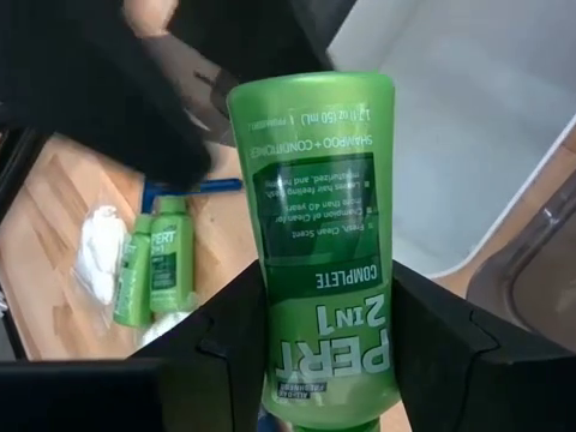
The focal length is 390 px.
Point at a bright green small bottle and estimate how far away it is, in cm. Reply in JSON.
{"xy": [321, 228], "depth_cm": 8.1}
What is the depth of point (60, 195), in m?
0.466
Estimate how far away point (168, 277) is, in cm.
31.8
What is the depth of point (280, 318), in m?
0.085
